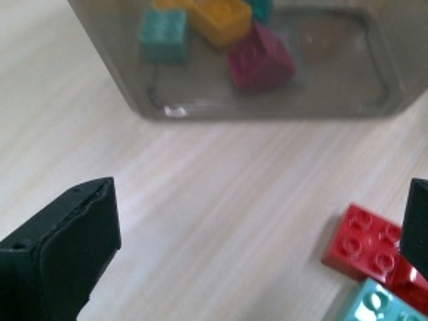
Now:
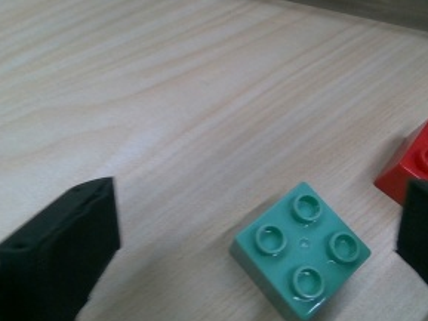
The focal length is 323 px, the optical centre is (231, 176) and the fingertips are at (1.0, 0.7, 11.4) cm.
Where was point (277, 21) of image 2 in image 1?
[225, 139]
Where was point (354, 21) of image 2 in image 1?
[285, 121]
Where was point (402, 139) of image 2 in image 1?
[337, 218]
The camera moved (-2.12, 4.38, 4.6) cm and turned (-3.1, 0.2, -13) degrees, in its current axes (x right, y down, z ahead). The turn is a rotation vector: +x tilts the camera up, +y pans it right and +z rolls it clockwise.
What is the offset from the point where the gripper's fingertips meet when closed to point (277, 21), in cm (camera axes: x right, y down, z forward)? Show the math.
Match in image 1: (225, 139)
Lens distortion: small
Without the rotation = (225, 139) rotated by (3.1, -0.2, 13) degrees = (234, 121)
Disparity in y = 121 - 21 = 100 px
Pixels from centre = 121 - 176 = -55 px
Depth = (focal length · move down - pixels from centre · move ahead) / disparity = (323 · 4.38 - (-55) · 4.6) / 100 = (1414.74 - (-253)) / 100 = 1667.74 / 100 = 16.7 cm
Right of the camera = (x - centre x) · depth / focal length = (277 - 231) · 16.7 / 323 = 2.4 cm
Down from the camera = (y - centre y) · depth / focal length = (21 - 176) · 16.7 / 323 = -8.0 cm
From the fingertips = (right, down, depth) - fingertips = (2.4, -8.0, 16.7) - (1.0, 0.7, 11.4) = (1.4, -8.7, 5.3) cm
Would the fingertips close on that exact spot? no
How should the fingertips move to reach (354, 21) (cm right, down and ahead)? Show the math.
Match in image 1: (285, 121)
Lens distortion: small
Without the rotation = (285, 121) rotated by (3.1, -0.2, 13) degrees = (297, 117)
Disparity in y = 117 - 21 = 96 px
Pixels from centre = 117 - 176 = -59 px
Depth = (focal length · move down - pixels from centre · move ahead) / disparity = (323 · 4.38 - (-59) · 4.6) / 96 = (1414.74 - (-271.4)) / 96 = 1686.14 / 96 = 17.6 cm
Right of the camera ≈ 6.8 cm
Down from the camera ≈ -8.5 cm
From the fingertips = (right, down, depth) - fingertips = (6.8, -8.5, 17.6) - (1.0, 0.7, 11.4) = (5.8, -9.2, 6.2) cm
Would the fingertips close on that exact spot? no
